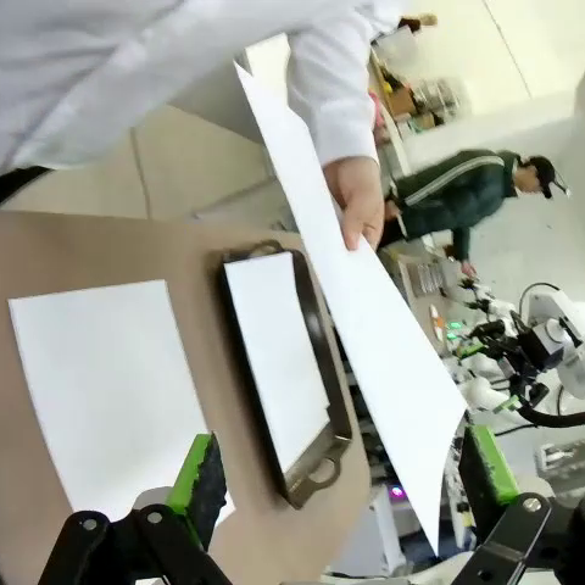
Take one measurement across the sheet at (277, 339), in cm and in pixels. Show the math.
Real size ≈ 31.9 cm
Endpoints: (257, 259), (305, 450)
Size in the image = √((305 - 257)² + (450 - 259)²) = 197 px
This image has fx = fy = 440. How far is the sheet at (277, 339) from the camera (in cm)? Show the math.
Depth = focal length × real size / size in the image = 440 × 31.9 / 197 = 71.2 cm
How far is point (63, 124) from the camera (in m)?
0.38
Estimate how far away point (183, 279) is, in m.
0.53
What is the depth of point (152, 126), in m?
1.86
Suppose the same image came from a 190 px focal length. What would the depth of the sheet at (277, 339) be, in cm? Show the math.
Depth = focal length × real size / size in the image = 190 × 31.9 / 197 = 30.8 cm
